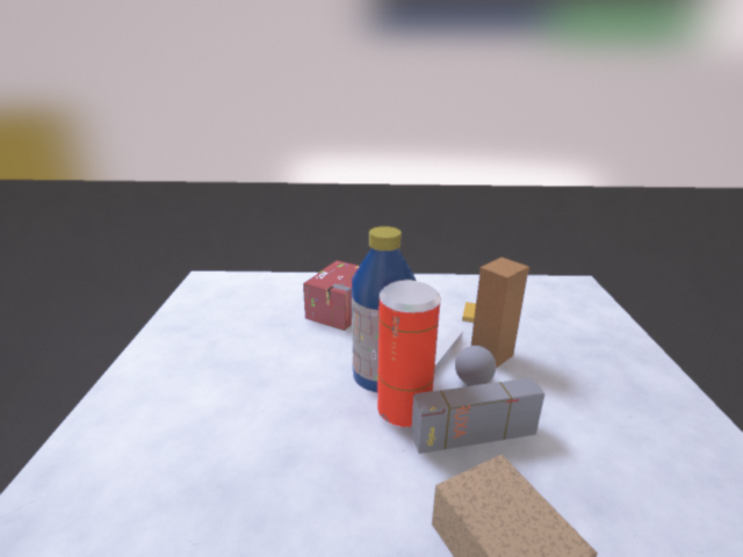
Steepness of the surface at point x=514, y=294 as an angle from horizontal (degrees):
90
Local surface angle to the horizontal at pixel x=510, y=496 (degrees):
0
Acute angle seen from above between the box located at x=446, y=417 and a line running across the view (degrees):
12
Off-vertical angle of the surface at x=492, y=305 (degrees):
0
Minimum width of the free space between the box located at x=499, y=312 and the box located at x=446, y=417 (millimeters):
75
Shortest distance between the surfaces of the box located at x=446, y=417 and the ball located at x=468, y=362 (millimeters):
39
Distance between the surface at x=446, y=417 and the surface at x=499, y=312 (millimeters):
143
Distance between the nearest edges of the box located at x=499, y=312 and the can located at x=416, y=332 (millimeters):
96
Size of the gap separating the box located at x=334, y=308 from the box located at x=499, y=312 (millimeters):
156
